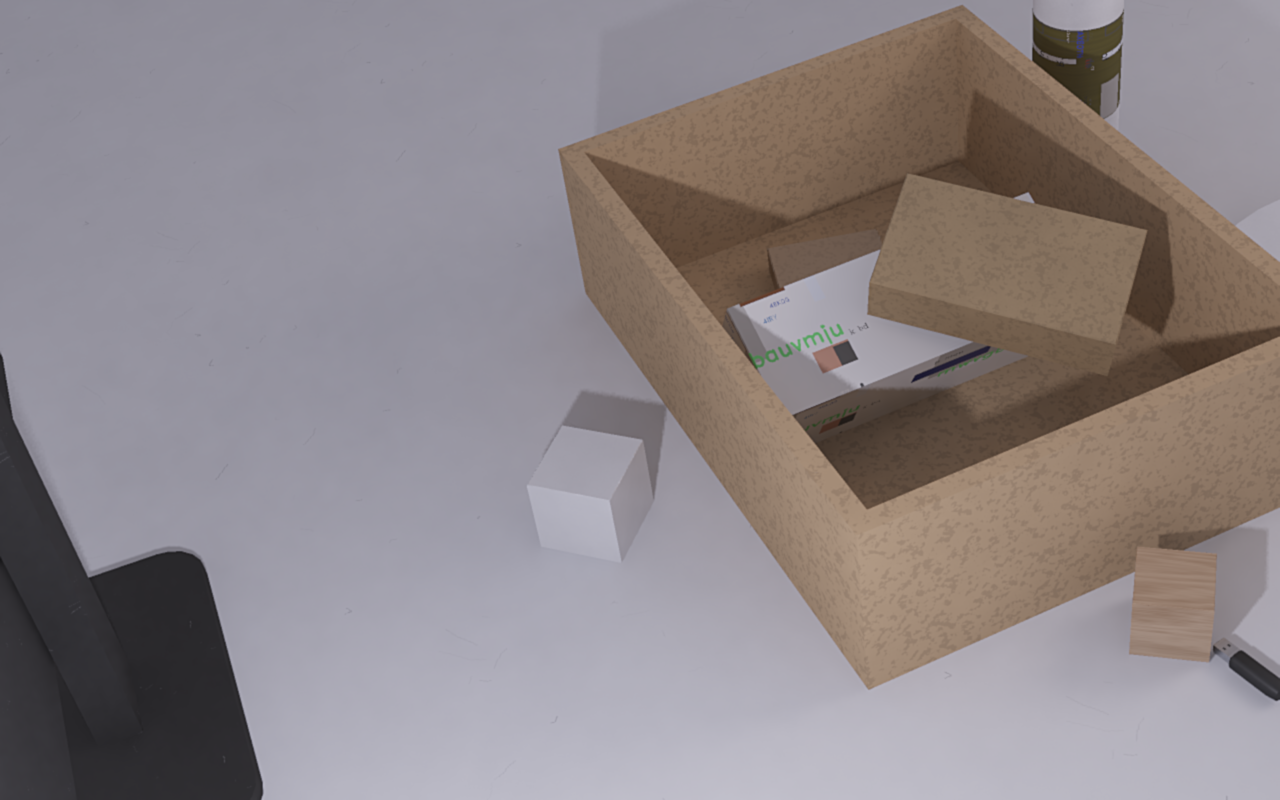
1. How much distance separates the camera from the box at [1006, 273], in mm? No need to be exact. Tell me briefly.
The box at [1006, 273] sits about 1076 millimeters away.
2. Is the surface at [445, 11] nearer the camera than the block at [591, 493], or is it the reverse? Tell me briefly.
The block at [591, 493] is closer to the camera.
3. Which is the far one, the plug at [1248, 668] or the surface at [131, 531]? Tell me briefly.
The surface at [131, 531], I'd say.
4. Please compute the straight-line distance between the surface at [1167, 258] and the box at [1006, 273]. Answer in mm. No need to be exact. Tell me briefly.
122 millimeters
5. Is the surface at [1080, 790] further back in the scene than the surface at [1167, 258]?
No.
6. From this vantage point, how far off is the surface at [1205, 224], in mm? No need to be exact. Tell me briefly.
The camera is 1081 millimeters from the surface at [1205, 224].
